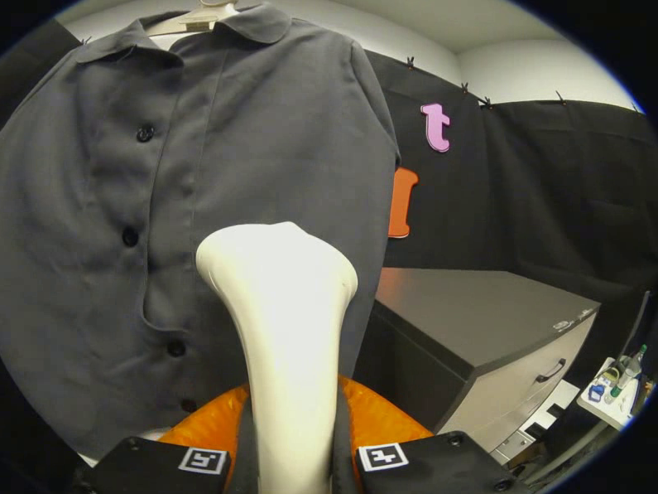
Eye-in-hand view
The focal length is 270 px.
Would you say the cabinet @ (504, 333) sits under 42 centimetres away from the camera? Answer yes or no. Yes
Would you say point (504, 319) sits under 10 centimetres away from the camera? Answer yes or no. No
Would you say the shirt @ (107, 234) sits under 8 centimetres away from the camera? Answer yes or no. No
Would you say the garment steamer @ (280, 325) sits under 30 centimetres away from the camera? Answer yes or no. Yes
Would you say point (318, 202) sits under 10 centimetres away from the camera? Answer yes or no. No
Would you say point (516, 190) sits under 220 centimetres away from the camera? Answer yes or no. Yes
